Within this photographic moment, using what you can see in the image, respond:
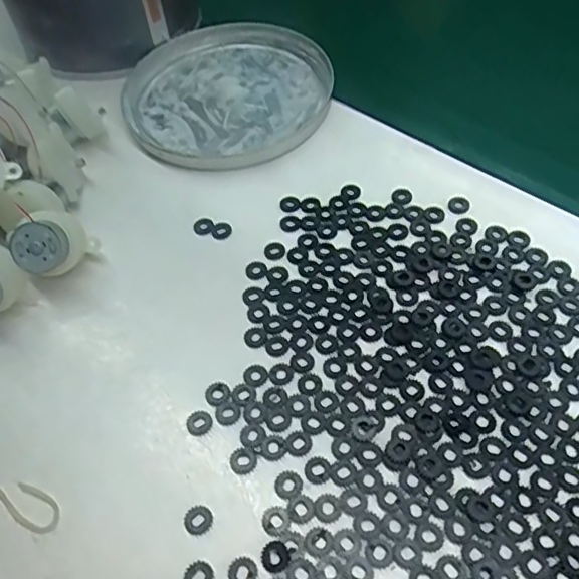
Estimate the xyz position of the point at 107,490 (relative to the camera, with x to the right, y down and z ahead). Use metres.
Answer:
(-0.072, 0.079, 0.236)

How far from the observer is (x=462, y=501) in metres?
0.23

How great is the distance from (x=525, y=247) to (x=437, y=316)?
2.39 inches

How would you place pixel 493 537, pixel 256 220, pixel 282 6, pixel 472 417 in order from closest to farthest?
pixel 493 537, pixel 472 417, pixel 256 220, pixel 282 6

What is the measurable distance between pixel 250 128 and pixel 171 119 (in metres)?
0.05

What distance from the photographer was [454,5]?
1.57 m

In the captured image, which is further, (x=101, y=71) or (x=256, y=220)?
(x=101, y=71)

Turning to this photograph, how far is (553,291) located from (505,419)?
72mm

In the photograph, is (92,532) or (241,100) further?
(241,100)

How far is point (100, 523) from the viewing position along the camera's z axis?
229 millimetres

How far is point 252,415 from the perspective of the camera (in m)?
0.25

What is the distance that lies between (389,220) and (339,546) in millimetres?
163

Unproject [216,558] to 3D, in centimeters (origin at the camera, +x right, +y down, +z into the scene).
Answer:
(-2.7, 9.8, 21.8)

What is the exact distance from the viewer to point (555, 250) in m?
0.29

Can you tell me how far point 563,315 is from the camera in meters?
0.27

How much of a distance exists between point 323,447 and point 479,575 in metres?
0.07

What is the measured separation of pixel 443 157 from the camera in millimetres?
343

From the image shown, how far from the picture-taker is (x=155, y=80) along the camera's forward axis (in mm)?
396

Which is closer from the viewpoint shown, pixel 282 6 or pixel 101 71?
pixel 101 71

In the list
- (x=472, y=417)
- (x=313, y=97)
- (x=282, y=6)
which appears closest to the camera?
(x=472, y=417)

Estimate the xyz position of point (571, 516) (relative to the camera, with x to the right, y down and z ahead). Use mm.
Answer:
(103, 83, 219)

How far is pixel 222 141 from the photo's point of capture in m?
0.36

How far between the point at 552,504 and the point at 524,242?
127mm
